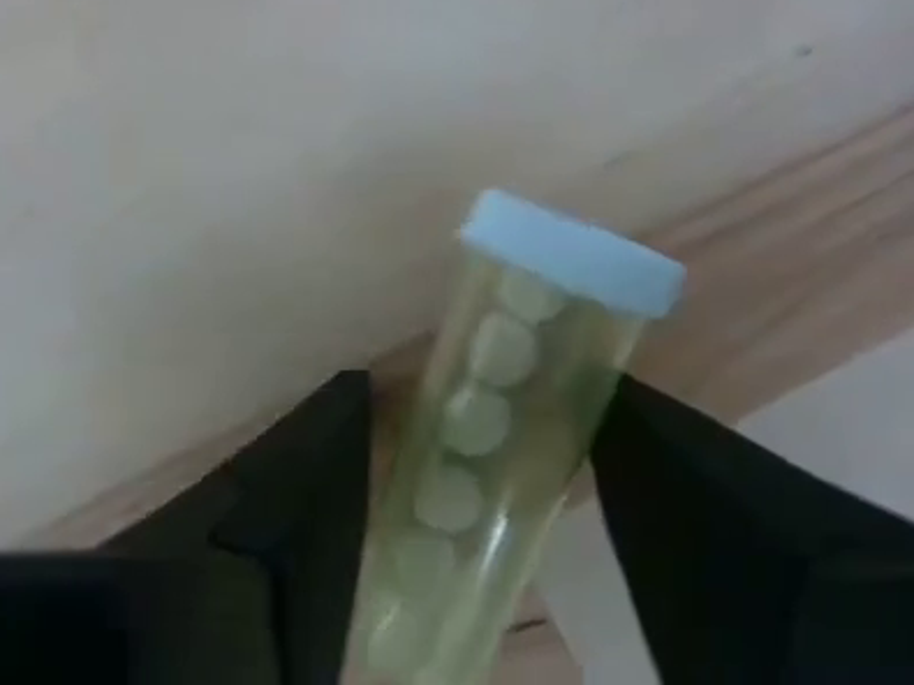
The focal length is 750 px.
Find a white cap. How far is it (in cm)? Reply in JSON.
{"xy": [602, 267], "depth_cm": 8.7}
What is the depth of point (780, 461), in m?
0.07
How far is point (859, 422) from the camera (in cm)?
10.9
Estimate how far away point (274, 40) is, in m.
0.10
